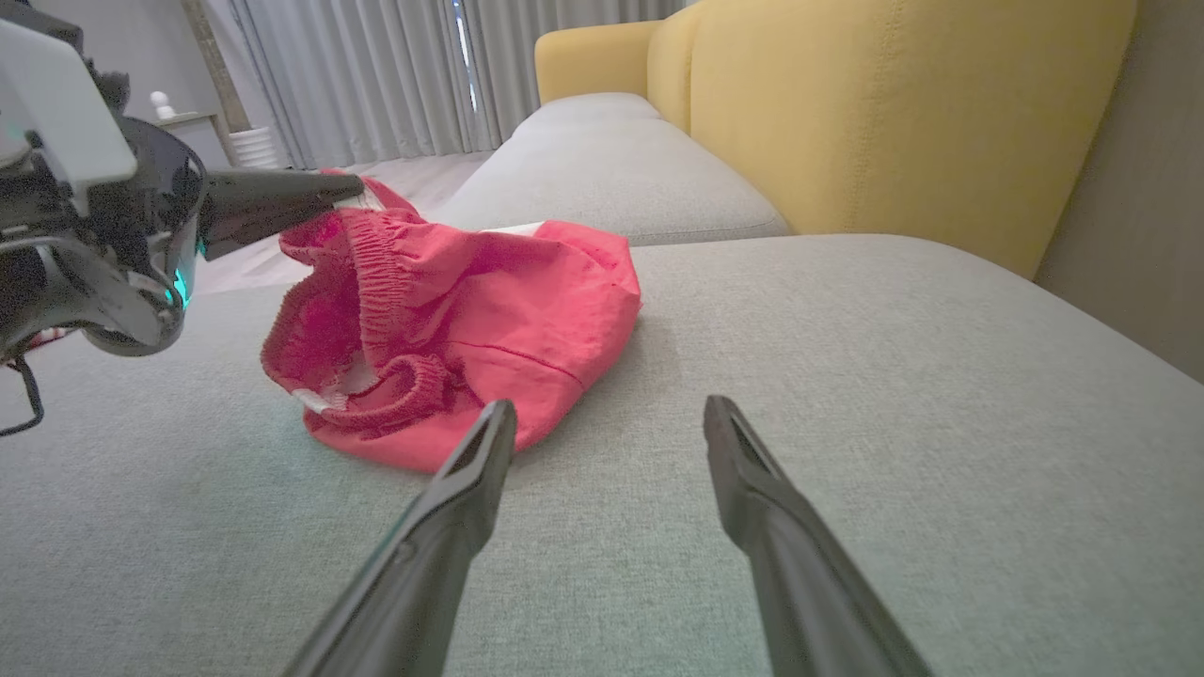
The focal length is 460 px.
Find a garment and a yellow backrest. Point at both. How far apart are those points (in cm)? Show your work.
Garment: pixel (440, 321), depth ≈ 24.5 cm
Yellow backrest: pixel (900, 114), depth ≈ 50.2 cm
Difference across the image ≈ 49.2 cm
Depth difference = 50.2 - 24.5 = 25.7 cm
Distance = sqrt(difference across the image^2 + depth difference^2) = sqrt(49.2^2 + 25.7^2) = 55.5 cm
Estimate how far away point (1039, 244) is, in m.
0.58
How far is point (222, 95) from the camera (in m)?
2.62
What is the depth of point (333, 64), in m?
3.12
